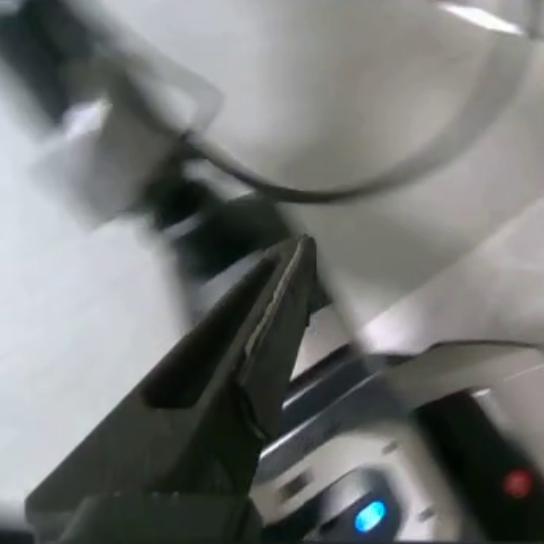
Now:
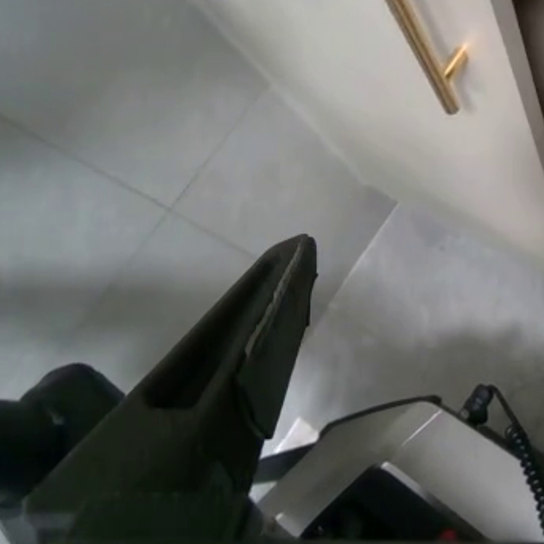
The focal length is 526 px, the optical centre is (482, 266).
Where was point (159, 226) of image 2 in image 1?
[384, 92]
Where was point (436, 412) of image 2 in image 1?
[543, 363]
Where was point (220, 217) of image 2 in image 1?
[427, 111]
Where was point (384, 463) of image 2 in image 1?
[478, 391]
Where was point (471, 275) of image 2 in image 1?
out of view
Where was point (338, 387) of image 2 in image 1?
[440, 324]
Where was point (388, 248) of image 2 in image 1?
[533, 218]
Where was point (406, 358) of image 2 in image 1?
[516, 319]
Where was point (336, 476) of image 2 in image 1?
[427, 385]
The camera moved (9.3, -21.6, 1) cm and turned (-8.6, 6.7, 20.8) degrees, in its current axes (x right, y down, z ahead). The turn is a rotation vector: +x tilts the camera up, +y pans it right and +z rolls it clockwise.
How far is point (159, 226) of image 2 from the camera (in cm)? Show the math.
In image 1: (384, 92)
Lens distortion: small
Without the rotation = (384, 92) rotated by (8.6, -6.7, -20.8) degrees = (235, 56)
Parallax in y = 56 − 226 = -170 px
Pixels from centre = 56 − 266 = -210 px
Depth = (focal length × move down − pixels from centre × move ahead) / parallax = (526 × (-21.6) − (-210) × 1) / (-170) = (-11361.6 − (-210)) / (-170) = -11151.6 / (-170) = 65.6 cm
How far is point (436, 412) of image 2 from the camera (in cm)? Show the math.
In image 1: (543, 363)
Lens distortion: small
Without the rotation = (543, 363) rotated by (8.6, -6.7, -20.8) degrees = (498, 268)
Parallax in y = 268 − 412 = -144 px
Pixels from centre = 268 − 266 = 2 px
Depth = (focal length × move down − pixels from centre × move ahead) / parallax = (526 × (-21.6) − 2 × 1) / (-144) = (-11361.6 − 2) / (-144) = -11363.6 / (-144) = 78.9 cm
